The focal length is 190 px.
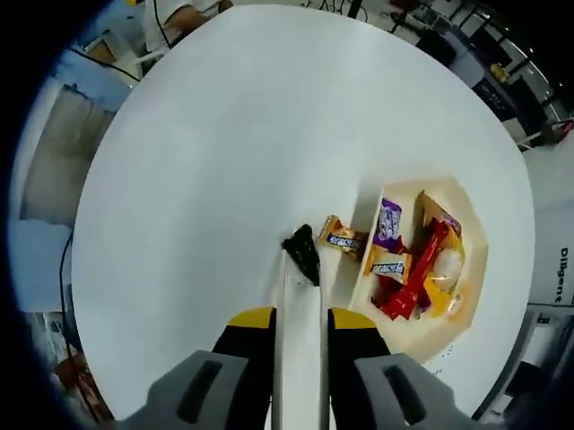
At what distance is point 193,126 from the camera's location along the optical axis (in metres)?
0.17

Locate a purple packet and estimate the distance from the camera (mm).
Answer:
[388, 222], 158 mm

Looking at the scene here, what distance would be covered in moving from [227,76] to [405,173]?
25.5cm

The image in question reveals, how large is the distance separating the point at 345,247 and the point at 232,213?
10.4 cm

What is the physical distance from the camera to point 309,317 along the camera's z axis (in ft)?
0.52

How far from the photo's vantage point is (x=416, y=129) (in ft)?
0.65

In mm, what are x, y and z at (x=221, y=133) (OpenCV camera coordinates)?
(-79, -95, 168)

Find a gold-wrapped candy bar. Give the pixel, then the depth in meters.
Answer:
[341, 236], 0.161 meters

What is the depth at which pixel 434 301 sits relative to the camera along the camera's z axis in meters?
0.12

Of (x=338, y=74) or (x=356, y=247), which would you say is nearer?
(x=356, y=247)

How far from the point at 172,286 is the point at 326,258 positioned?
0.15m

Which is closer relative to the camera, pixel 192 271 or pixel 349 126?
pixel 192 271

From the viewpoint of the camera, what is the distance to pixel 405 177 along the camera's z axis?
0.18 meters

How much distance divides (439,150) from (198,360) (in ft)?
1.06

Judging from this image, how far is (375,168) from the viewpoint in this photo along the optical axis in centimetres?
18.1

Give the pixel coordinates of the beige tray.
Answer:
[466,310]

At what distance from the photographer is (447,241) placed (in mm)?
133

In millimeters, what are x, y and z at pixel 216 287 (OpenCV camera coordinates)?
(-73, 56, 152)

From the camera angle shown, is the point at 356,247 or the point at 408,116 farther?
the point at 408,116

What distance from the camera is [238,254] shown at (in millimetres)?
157
